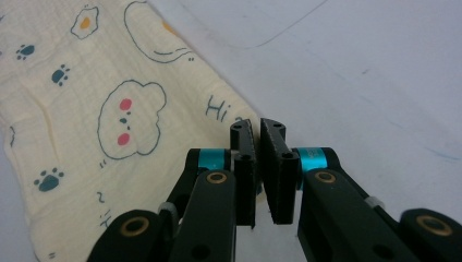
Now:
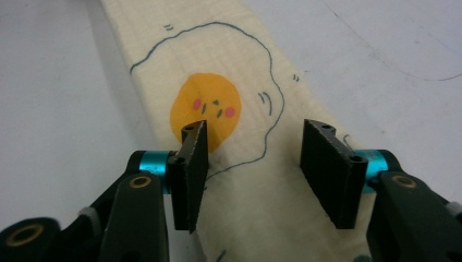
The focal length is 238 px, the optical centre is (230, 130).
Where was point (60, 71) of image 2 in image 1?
out of view
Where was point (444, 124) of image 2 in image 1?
[254, 83]
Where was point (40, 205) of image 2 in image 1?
out of view
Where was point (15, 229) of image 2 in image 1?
on the gripper
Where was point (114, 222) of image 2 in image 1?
on the gripper
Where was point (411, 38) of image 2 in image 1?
[240, 14]
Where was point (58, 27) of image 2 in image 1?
out of view
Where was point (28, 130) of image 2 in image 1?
out of view
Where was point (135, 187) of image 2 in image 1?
on the gripper
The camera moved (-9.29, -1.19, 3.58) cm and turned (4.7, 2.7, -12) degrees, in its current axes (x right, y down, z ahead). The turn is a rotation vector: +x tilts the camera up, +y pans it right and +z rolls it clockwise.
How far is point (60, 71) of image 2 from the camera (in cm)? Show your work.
Match in image 1: out of view, so can't triangulate
Estimated depth ≈ 14.3 cm
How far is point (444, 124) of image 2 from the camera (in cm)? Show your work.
Match in image 1: (254, 83)
Lens distortion: small
Corrected for the turn = (254, 83) rotated by (-4.7, -2.7, 12) degrees = (250, 108)
Disparity in x = 250 − 444 = -194 px
Pixels from centre = 250 − 230 = 20 px
Depth = (focal length × move right − pixels from centre × move ahead) ÷ disparity = (238 × (-9.29) − 20 × 3.58) ÷ (-194) = (-2211.02 − 71.6) ÷ (-194) = -2282.62 ÷ (-194) = 11.8 cm
